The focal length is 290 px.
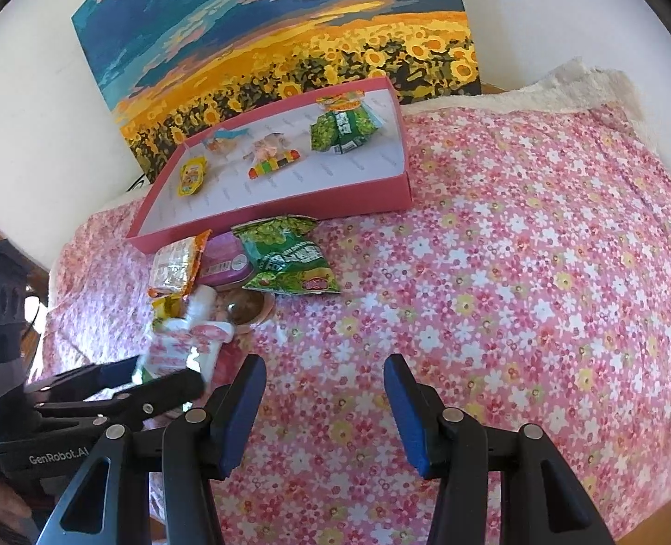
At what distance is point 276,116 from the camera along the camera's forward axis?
29.6 cm

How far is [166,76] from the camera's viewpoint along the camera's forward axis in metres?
0.26

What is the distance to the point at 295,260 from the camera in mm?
169

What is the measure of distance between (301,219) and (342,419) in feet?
0.42

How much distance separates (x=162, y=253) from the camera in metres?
0.21

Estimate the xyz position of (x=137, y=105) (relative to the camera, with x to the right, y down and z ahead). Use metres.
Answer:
(-0.280, -0.246, 0.282)

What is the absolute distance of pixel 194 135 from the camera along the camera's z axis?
1.034ft

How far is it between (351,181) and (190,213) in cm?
17.3

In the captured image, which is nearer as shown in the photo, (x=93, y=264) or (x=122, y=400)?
(x=122, y=400)

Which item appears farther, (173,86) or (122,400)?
(173,86)

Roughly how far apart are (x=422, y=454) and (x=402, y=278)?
4.56 inches

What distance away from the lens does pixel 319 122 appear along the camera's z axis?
231 millimetres

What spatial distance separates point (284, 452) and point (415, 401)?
9.3 centimetres

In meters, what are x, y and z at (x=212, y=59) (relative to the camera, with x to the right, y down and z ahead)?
(-0.144, -0.259, 0.247)

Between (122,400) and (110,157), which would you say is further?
(110,157)

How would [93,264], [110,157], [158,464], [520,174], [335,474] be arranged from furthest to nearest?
[110,157]
[93,264]
[520,174]
[335,474]
[158,464]

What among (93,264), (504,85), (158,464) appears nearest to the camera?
(158,464)

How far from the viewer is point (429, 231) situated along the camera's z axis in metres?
0.18

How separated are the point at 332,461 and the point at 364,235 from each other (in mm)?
138

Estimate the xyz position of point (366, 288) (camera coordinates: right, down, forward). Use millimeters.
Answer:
(19, 10, 173)

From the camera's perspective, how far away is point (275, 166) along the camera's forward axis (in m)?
0.25

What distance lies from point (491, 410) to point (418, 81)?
1.030ft

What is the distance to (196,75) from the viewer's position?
261 mm
